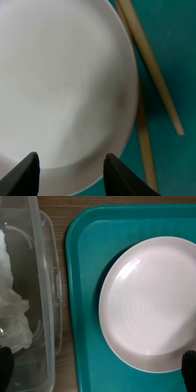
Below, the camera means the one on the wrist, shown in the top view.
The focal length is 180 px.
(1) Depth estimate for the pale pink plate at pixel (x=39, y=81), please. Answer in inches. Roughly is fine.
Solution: about 6 inches
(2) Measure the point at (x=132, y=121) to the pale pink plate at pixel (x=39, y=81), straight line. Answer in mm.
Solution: about 85 millimetres
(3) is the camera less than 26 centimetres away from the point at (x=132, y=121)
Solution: yes
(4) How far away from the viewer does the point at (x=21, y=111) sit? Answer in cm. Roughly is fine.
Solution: about 16 centimetres
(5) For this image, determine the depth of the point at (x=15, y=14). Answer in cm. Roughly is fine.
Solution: about 15 centimetres
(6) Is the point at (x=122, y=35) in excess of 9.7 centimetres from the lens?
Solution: yes
